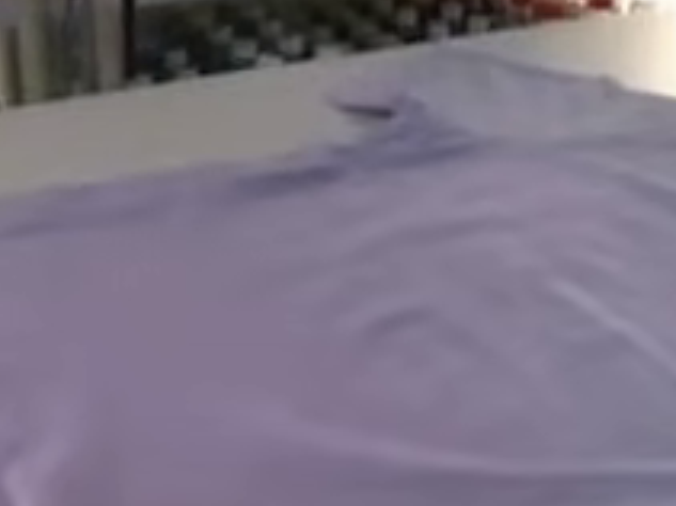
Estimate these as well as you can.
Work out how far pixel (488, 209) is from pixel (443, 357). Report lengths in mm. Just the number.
139
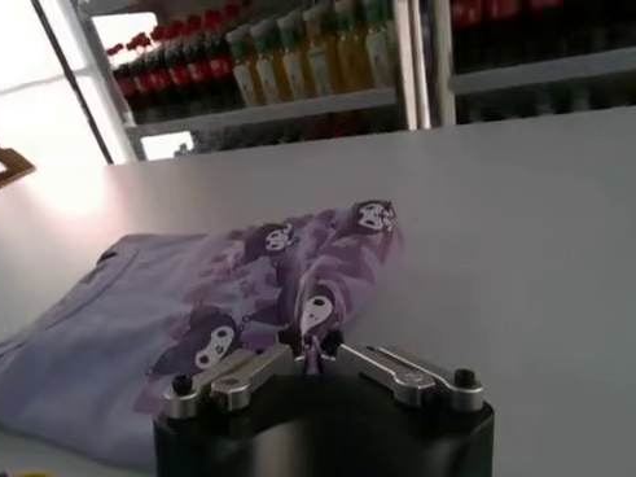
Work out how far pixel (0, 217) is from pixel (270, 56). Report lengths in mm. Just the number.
710
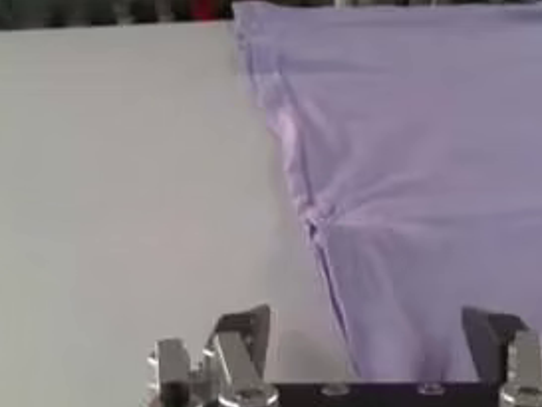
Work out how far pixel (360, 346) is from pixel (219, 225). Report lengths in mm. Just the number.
93
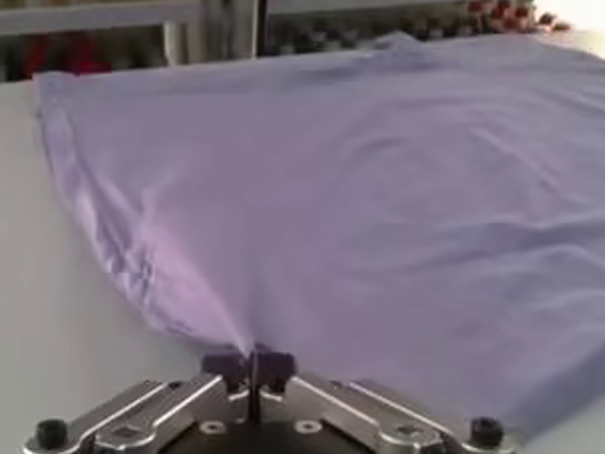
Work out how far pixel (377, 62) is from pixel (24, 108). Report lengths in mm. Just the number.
330
